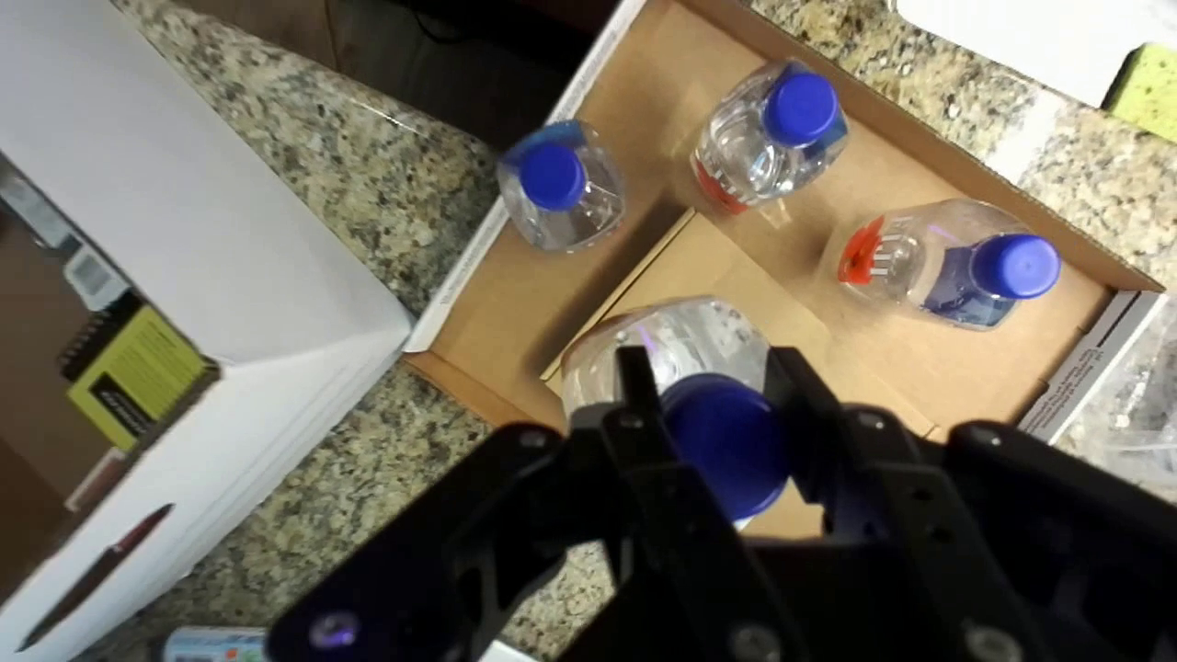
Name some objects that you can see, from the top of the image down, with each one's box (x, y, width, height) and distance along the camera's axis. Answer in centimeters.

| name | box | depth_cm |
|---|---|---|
| white cardboard box | [0, 0, 412, 662] | 32.5 |
| clear plastic bag | [1058, 299, 119, 203] | 48.9 |

